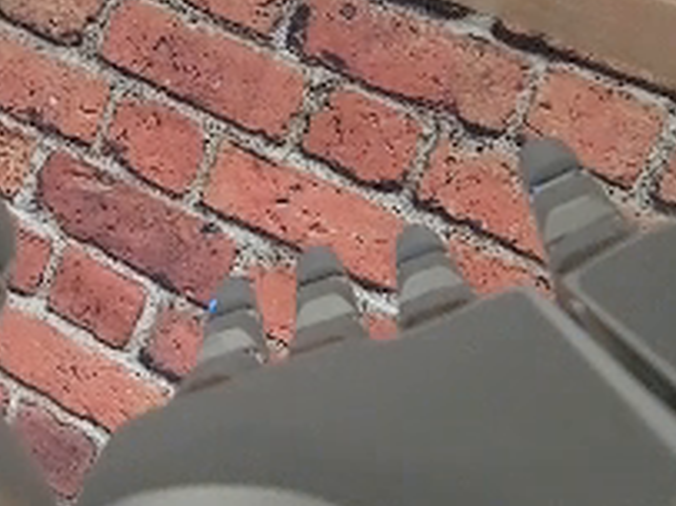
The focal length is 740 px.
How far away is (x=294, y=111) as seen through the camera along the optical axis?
60.0cm

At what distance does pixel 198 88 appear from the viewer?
0.602 meters

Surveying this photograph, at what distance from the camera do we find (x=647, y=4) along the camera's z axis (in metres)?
0.421

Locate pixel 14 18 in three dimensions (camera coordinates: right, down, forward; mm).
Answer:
(-289, -192, 604)

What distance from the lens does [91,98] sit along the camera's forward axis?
0.608 metres

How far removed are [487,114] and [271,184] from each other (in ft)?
0.573

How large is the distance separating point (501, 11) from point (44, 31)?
37.6 cm

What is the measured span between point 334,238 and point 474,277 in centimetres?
11.0

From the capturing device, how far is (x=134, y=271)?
2.045 feet

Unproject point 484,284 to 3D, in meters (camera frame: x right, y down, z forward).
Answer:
(0.105, 0.019, 0.607)

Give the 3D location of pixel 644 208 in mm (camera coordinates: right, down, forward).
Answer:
(216, -35, 595)

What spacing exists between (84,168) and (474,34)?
0.336 m

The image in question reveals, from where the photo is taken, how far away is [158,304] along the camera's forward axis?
626mm

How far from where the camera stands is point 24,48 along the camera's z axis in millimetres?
607

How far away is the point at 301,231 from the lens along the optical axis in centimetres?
61.0

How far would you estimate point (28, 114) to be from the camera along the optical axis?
2.012 ft
